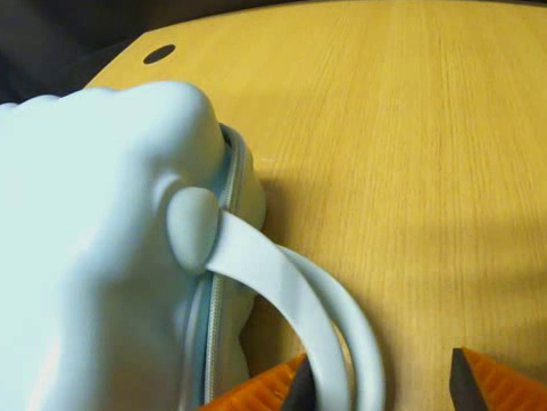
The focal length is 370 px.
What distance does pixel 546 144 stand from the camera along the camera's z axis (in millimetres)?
195

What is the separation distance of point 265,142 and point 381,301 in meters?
0.161

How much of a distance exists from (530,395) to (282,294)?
0.099 meters

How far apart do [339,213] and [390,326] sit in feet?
0.272

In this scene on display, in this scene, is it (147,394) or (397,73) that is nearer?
(147,394)

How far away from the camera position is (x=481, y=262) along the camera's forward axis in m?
0.167

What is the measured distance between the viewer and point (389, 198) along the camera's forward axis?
21.1 cm

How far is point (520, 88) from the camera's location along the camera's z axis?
0.770 feet

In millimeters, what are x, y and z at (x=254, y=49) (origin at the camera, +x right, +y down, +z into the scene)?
(-33, -202, 389)

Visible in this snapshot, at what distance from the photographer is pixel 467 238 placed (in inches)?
7.01

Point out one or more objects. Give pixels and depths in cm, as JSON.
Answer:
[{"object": "bench", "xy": [522, 187], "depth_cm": 18.3}, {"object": "suitcase handle", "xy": [313, 326], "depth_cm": 12.9}]

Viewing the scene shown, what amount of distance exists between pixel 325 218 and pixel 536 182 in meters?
0.136

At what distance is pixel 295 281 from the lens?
0.447ft

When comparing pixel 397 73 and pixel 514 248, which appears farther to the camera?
pixel 397 73

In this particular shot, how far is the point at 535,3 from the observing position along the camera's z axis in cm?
33.5

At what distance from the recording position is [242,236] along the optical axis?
14.7cm

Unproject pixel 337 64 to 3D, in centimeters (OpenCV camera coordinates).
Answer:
(5.3, -15.2, 31.8)

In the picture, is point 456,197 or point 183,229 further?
point 456,197
